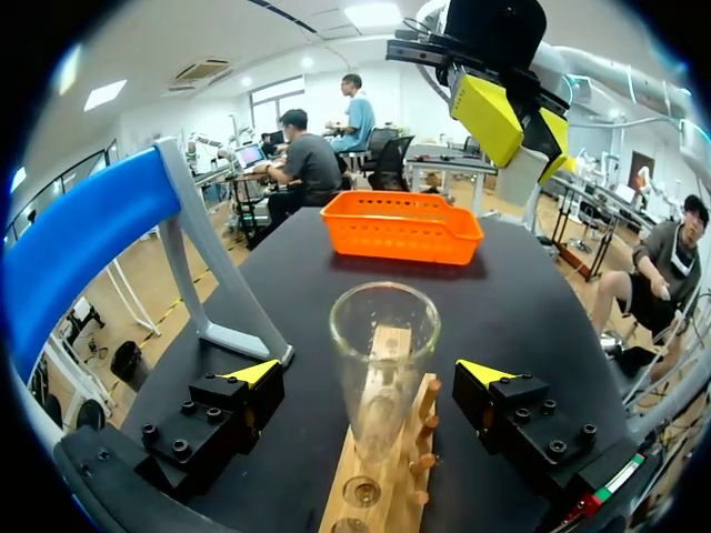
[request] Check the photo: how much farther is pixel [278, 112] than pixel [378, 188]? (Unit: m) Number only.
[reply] 3.17
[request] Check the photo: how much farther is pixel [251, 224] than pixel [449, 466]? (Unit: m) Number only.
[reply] 2.10
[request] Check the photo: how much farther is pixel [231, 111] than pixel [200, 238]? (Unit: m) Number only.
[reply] 3.85
